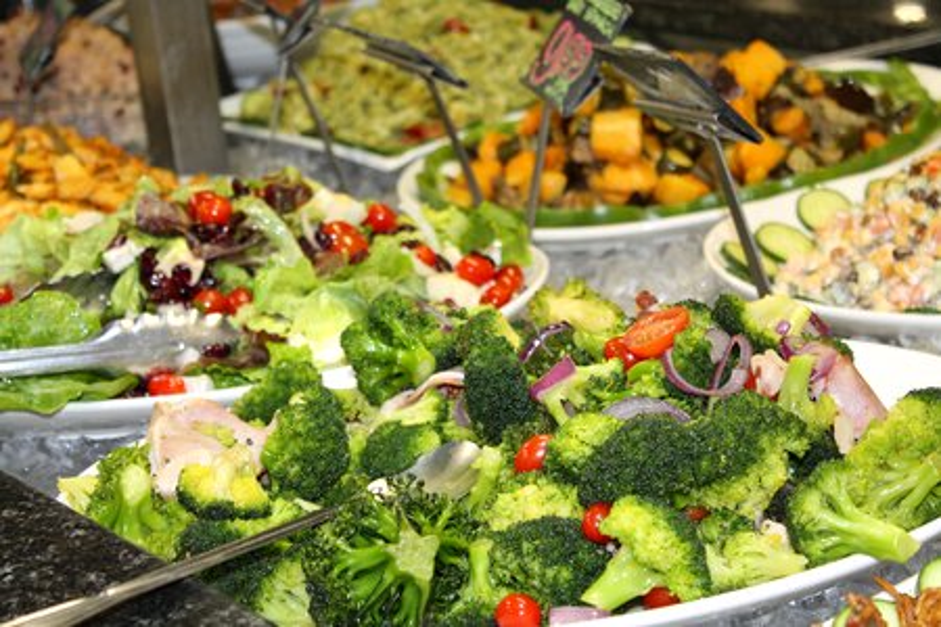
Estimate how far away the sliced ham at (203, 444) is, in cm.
224.4
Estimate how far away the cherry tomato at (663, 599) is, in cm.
184.2
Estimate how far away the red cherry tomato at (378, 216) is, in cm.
348.7
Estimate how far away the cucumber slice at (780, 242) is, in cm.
338.3
